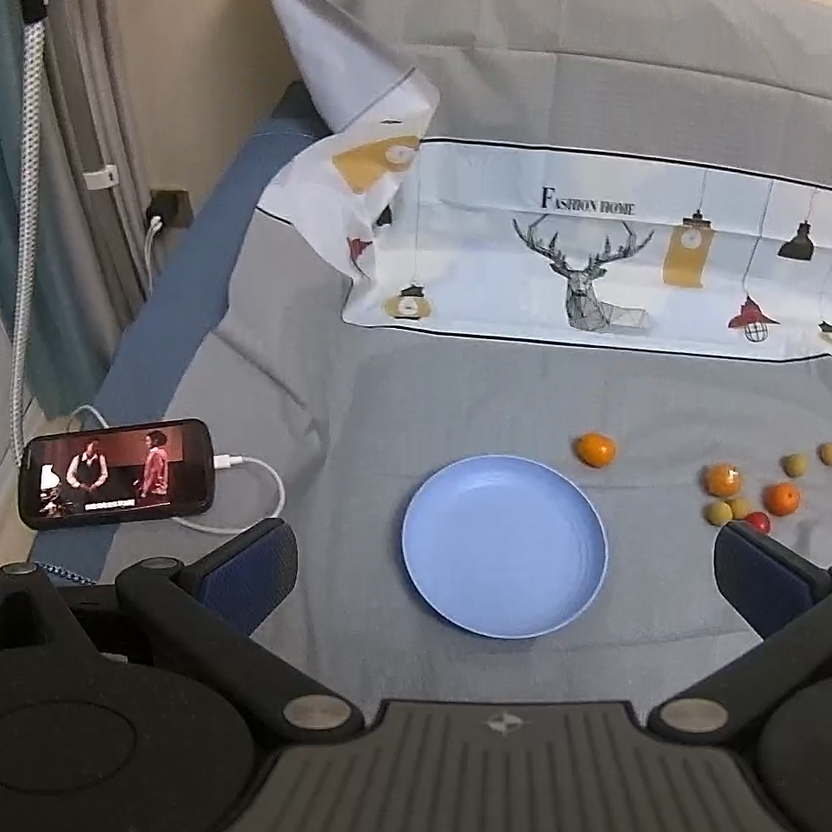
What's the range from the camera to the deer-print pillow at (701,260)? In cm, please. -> approximately 84.5 centimeters
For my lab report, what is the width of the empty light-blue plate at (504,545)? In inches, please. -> approximately 7.5 inches
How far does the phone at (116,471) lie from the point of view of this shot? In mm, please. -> approximately 389 millimeters
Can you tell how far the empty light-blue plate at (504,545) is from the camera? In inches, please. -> approximately 22.9 inches
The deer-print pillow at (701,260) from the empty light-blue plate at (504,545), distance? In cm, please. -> approximately 48.8 centimeters
